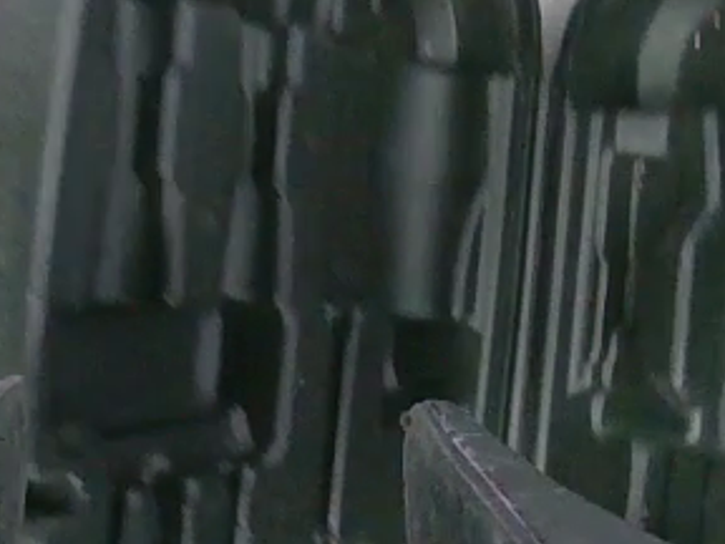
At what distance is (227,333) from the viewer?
23.4 cm

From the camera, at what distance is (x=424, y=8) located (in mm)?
261

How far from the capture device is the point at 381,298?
26.4 centimetres

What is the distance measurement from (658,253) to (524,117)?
0.043m

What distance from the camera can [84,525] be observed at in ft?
0.676

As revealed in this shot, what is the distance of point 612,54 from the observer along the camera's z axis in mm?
255

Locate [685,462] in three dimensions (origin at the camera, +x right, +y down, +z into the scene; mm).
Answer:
(74, 44, 263)

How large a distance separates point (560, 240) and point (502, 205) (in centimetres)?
1.6

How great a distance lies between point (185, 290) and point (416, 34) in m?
0.088

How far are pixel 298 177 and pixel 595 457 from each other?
9.9 cm

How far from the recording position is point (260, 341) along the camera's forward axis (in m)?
0.243

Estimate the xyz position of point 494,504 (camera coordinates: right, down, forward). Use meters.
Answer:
(0.012, 0.022, 0.104)

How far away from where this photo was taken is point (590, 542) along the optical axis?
95 millimetres

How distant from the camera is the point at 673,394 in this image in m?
0.262

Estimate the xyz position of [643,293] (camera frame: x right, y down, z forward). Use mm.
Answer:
(63, 5, 260)

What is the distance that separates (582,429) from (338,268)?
0.070m

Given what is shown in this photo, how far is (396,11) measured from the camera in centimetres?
25.9

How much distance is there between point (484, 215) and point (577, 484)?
2.73 inches
